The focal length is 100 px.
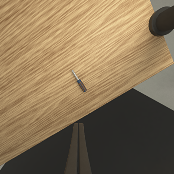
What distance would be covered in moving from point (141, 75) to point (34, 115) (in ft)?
1.617

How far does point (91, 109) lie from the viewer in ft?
1.518

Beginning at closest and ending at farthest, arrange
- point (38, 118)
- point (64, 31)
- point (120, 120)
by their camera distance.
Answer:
point (64, 31)
point (38, 118)
point (120, 120)

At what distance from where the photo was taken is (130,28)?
0.386 meters

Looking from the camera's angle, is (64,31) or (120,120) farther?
(120,120)

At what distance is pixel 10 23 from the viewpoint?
349mm

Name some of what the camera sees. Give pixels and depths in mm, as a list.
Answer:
- screwdriver (79, 82): 408 mm

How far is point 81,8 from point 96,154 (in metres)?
0.805

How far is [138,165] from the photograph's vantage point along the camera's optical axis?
1.709 feet

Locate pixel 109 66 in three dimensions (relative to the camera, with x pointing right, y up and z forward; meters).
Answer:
(0.088, 0.083, 0.417)

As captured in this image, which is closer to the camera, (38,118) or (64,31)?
(64,31)

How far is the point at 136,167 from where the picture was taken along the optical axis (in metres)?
0.520

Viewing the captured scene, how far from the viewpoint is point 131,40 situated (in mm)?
398

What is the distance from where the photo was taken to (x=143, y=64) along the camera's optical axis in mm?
426

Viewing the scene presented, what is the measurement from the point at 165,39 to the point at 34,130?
1.594m

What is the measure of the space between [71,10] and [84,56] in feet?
0.522

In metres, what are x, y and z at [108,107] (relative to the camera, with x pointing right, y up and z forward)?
(0.224, -0.213, 1.101)

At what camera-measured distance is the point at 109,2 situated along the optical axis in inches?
14.12
